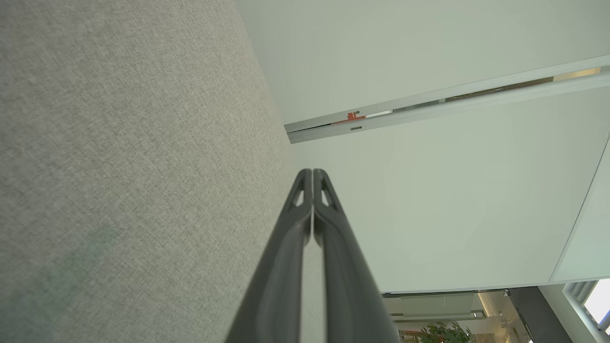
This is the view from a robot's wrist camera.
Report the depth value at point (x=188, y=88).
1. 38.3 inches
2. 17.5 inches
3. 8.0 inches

3

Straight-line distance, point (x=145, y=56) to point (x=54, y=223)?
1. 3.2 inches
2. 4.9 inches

2

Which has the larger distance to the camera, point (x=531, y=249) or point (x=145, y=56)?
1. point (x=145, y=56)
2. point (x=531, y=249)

2

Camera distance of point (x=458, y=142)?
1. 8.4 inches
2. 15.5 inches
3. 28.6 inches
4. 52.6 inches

3

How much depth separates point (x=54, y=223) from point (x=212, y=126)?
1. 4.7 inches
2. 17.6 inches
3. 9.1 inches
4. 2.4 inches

1

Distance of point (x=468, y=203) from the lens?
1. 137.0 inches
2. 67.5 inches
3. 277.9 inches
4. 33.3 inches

4

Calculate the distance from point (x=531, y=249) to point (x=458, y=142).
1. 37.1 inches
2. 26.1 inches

2

